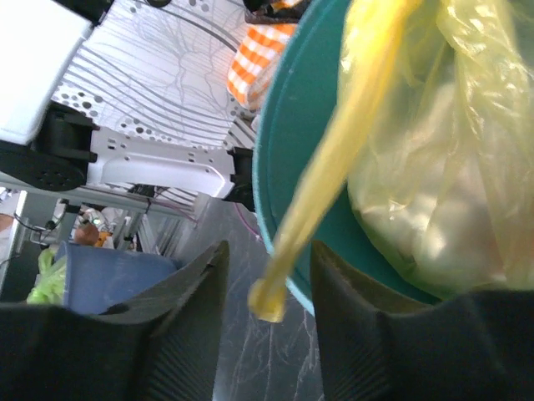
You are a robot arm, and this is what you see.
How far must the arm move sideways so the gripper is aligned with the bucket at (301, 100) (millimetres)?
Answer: Probably 27 millimetres to the right.
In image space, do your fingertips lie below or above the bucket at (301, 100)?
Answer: The fingertips appear below the bucket at (301, 100) in the photo.
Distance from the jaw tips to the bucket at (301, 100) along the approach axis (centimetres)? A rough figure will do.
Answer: Close to 15 centimetres.
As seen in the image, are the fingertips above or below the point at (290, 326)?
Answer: The fingertips appear above the point at (290, 326) in the image.
